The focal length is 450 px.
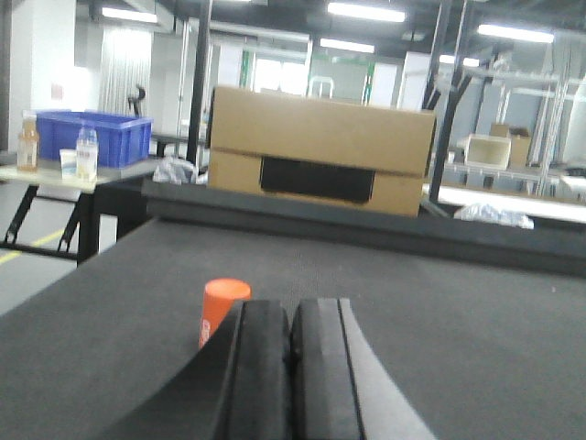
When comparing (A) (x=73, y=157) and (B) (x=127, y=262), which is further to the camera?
(A) (x=73, y=157)

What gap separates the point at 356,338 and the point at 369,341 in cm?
46.8

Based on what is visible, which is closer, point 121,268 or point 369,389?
point 369,389

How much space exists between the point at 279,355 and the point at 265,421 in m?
0.02

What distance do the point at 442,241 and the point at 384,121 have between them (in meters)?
0.27

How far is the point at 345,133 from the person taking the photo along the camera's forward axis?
3.071ft

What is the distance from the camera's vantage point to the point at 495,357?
54.0 centimetres

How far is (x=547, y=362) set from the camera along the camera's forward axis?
21.41 inches

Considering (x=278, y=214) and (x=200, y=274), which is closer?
(x=200, y=274)

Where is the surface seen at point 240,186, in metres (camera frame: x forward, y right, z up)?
(0.957, -0.093, 0.028)

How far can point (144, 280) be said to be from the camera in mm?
640

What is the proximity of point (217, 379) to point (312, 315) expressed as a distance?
0.03 metres

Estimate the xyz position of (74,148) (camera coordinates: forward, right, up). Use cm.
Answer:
(156.2, -71.8, 17.7)

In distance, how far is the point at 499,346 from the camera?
57.0cm

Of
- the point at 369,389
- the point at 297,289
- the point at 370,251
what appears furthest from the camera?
the point at 370,251

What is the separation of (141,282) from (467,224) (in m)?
0.64

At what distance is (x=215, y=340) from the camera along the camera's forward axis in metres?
0.10

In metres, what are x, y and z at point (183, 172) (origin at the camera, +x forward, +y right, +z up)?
(1.490, -0.331, 0.088)

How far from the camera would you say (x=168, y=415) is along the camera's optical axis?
0.07 meters

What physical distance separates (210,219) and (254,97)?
0.880 ft

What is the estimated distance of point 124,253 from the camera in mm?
747

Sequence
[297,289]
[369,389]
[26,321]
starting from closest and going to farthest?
[369,389] → [26,321] → [297,289]

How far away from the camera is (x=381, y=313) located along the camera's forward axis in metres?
0.62
